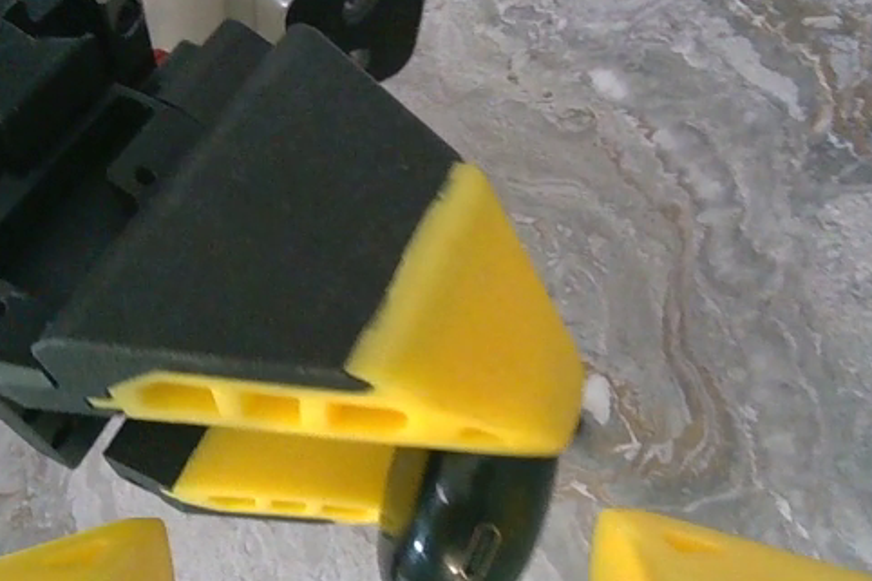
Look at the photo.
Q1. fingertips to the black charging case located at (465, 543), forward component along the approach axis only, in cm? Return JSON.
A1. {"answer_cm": 0.5}

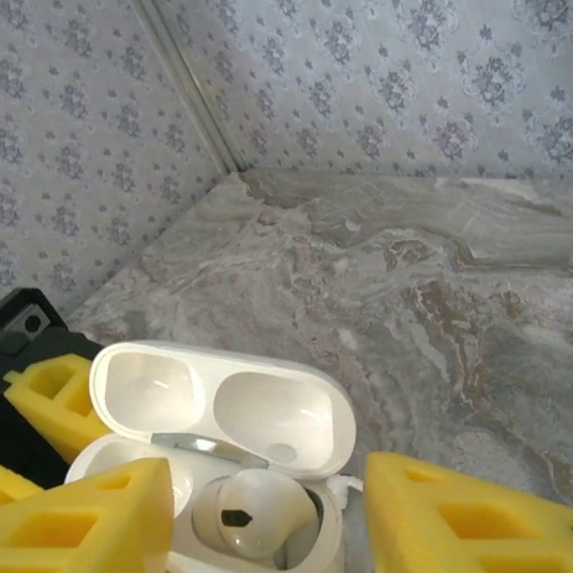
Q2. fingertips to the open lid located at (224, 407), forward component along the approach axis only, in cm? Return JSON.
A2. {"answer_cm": 1.0}

